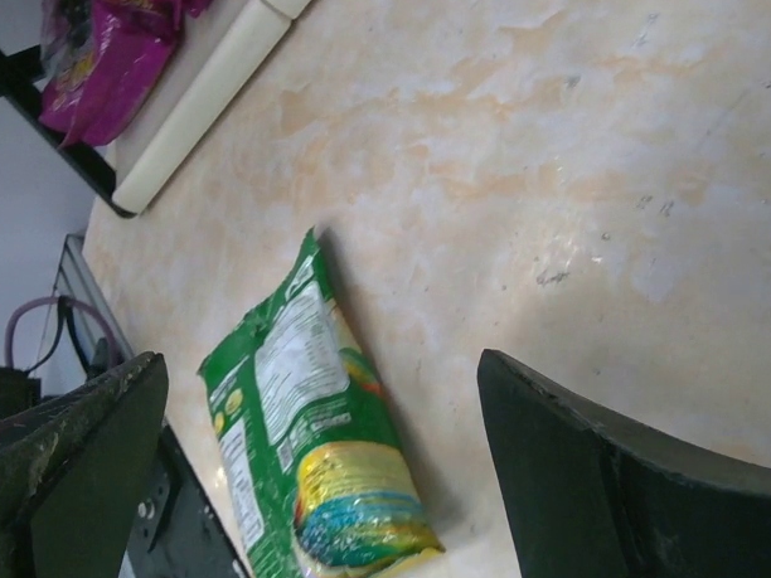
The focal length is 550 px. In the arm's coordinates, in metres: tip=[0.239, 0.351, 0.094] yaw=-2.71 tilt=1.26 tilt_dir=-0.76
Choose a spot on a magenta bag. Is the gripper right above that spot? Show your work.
Magenta bag: at (111, 20)
Spot straight below the gripper: (491, 376)
Gap right in the picture ≈ -0.209 m
Gap up in the picture ≈ 0.232 m
Picture right, in the arm's axes = (cos(yaw), sin(yaw)) = (cos(-2.71), sin(-2.71)) = (-0.908, -0.418)
Picture up, in the arm's axes = (-sin(yaw), cos(yaw)) = (0.418, -0.908)
Move = gap right × picture right + gap up × picture up = -0.209 × (-0.908, -0.418) + 0.232 × (0.418, -0.908) = (0.287, -0.123) m
New position = tip + move = (0.239, 0.351) + (0.287, -0.123) = (0.526, 0.228) m
Distance to move = √(0.287² + (-0.123)²) = 0.312 m
Lined up (within 0.02 m)? 0.312 ≥ 0.02, so no
